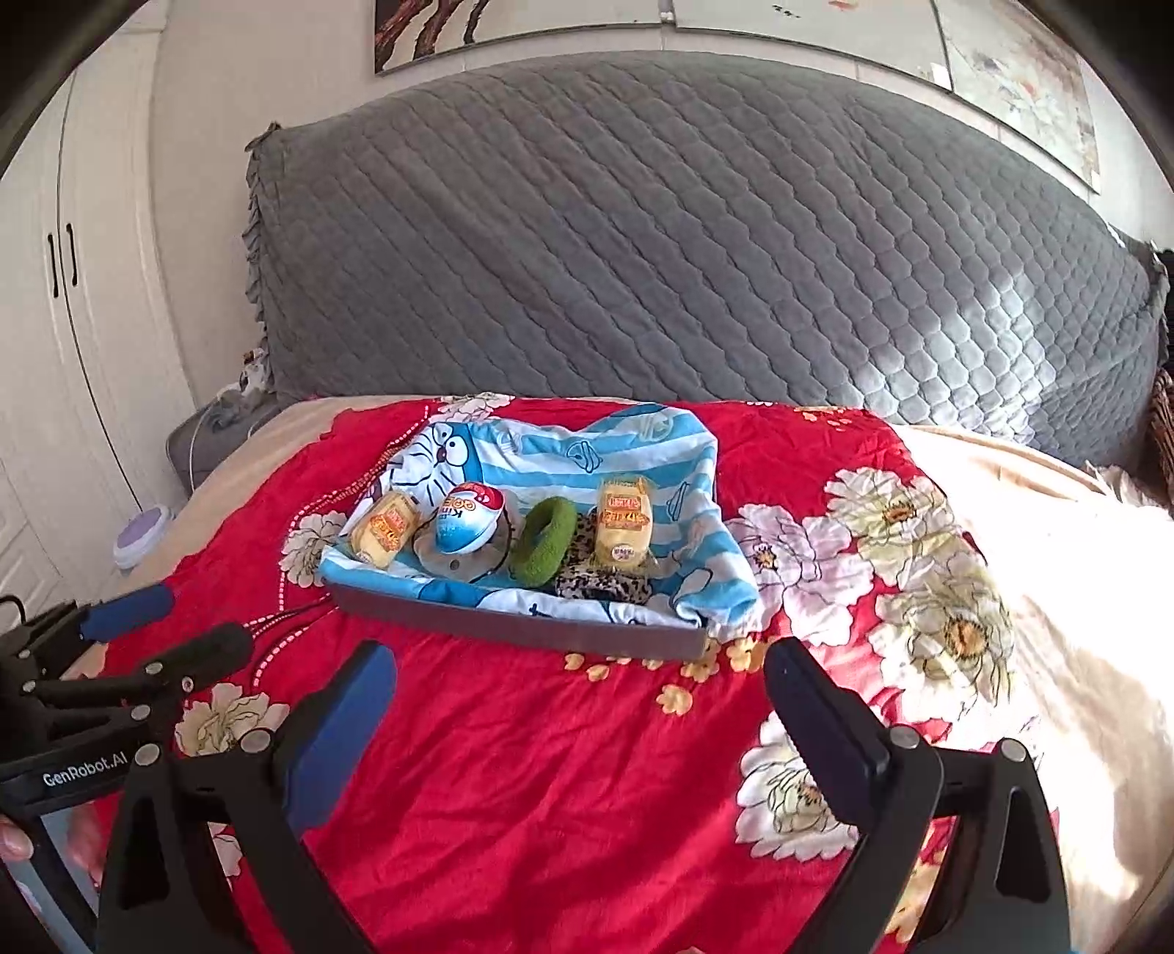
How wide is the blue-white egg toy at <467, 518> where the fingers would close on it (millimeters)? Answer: About 47 millimeters across.
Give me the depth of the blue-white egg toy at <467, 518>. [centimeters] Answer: That's 33.1 centimeters.
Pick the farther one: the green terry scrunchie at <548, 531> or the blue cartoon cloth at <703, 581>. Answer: That's the green terry scrunchie.
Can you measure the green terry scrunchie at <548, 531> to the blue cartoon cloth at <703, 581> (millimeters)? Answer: 116 millimeters
